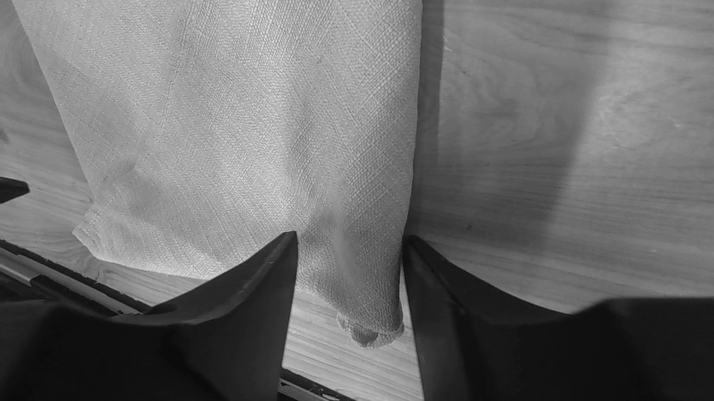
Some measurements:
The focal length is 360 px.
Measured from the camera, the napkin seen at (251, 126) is 15.6 cm away.
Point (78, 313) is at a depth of 3.6 cm.
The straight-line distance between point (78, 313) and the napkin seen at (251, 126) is 12.9 cm.
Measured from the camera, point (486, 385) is 6.2 cm away.
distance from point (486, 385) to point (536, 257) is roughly 8.3 cm
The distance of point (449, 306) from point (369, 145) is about 6.5 cm.
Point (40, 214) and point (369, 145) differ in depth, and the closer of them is point (369, 145).
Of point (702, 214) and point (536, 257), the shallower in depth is point (702, 214).
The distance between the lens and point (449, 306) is 7.8 cm.
